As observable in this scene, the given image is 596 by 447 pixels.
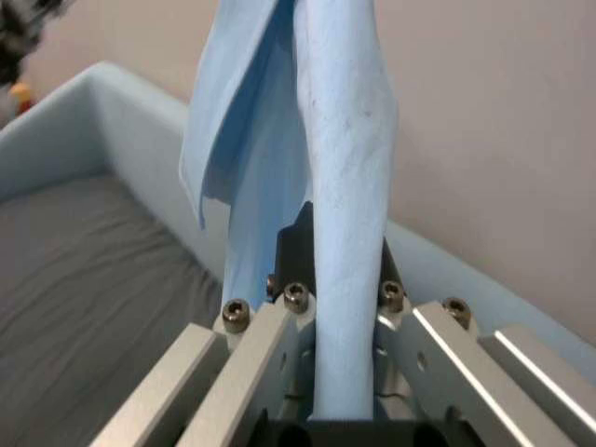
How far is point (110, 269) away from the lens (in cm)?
104.2

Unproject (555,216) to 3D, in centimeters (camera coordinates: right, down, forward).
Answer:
(41.2, -1.1, 47.3)

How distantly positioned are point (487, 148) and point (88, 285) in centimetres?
114.7

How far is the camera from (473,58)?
1.572ft

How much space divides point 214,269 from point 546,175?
90.4 centimetres

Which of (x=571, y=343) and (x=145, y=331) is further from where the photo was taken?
(x=145, y=331)

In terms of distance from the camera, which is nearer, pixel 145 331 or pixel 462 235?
pixel 462 235

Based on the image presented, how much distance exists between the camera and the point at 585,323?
490 millimetres

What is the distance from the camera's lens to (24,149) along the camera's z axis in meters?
1.261

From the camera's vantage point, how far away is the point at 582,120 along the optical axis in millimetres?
422

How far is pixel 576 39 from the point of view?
40.3cm

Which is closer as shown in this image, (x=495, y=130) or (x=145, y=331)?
(x=495, y=130)

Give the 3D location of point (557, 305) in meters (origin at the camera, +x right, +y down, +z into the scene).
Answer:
(0.445, 0.102, 0.506)

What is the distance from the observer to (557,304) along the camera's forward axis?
1.658ft

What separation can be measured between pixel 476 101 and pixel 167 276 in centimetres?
97.0

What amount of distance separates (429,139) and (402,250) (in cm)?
17.8

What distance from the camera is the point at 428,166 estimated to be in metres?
0.570
